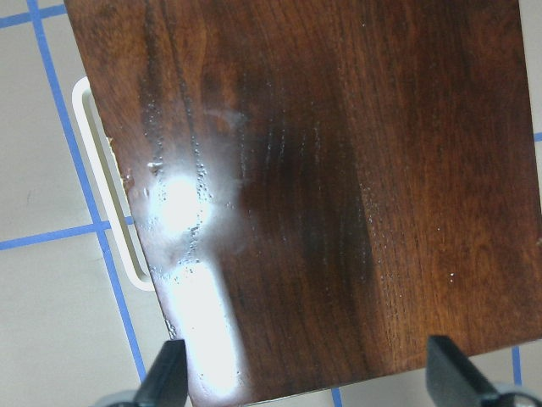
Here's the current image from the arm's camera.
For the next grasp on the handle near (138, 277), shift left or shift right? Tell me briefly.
left

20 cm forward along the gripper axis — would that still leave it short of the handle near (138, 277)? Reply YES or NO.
NO

